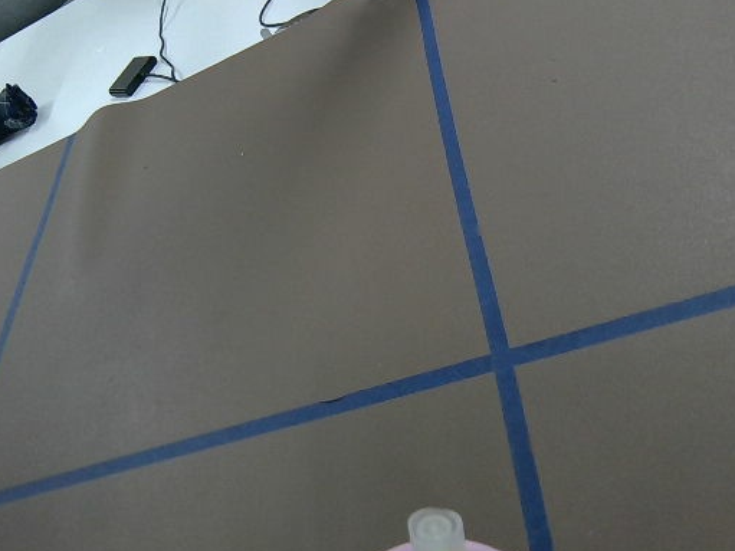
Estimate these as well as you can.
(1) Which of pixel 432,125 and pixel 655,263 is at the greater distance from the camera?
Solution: That would be pixel 432,125.
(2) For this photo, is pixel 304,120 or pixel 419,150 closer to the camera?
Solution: Closer: pixel 419,150
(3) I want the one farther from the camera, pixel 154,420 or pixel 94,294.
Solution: It would be pixel 94,294.
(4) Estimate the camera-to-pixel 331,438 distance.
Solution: It's 0.356 metres away.
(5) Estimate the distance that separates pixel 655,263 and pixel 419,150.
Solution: 0.179 metres
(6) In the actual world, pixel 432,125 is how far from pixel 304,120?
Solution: Close to 0.120 metres.
